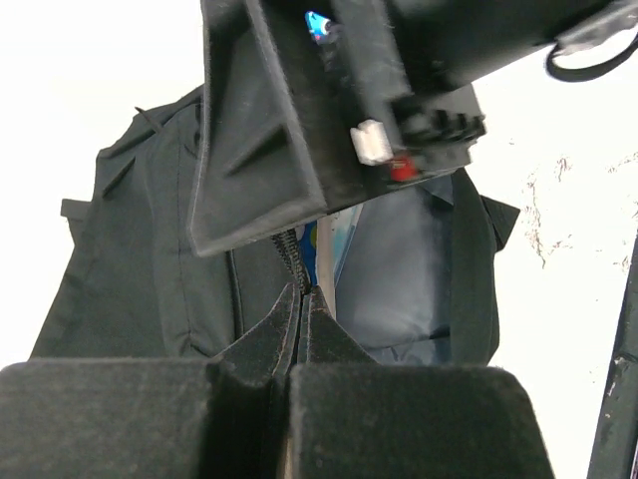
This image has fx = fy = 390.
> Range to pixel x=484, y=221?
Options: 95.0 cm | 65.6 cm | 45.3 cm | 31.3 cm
31.3 cm
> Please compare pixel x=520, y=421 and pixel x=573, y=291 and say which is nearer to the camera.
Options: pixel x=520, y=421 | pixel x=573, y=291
pixel x=520, y=421
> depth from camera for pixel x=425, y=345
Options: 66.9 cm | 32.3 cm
32.3 cm
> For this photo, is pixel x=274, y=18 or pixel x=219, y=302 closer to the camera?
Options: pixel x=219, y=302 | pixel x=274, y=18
pixel x=274, y=18
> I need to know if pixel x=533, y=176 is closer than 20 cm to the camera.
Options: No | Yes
No
